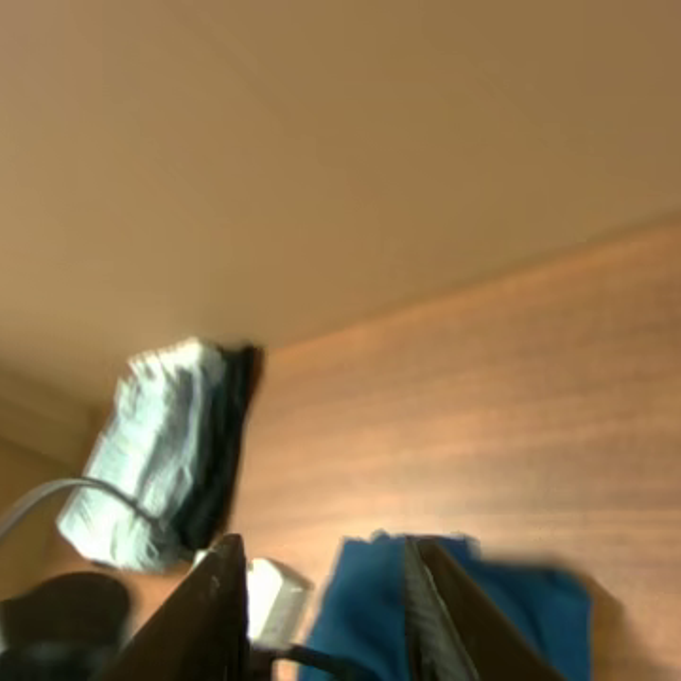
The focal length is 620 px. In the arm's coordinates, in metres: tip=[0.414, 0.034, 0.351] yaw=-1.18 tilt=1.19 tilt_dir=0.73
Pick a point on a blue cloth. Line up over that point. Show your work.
Blue cloth: pixel (540, 596)
Spot straight below the gripper: right of the image
Offset right in the image ≈ -0.109 m
Offset up in the image ≈ 0.076 m
Image right, in the arm's axes = (cos(yaw), sin(yaw)) = (cos(-1.18), sin(-1.18)) = (0.381, -0.925)
Image up, in the arm's axes = (-sin(yaw), cos(yaw)) = (0.925, 0.381)
Move = offset right × image right + offset up × image up = -0.109 × (0.381, -0.925) + 0.076 × (0.925, 0.381) = (0.029, 0.130) m
Target = tip + move = (0.414, 0.034) + (0.029, 0.130) = (0.443, 0.164) m
Length of the move = √(0.029² + 0.130²) = 0.133 m
Lined up before the move (within 0.02 m)? 0.133 ≥ 0.02, so no
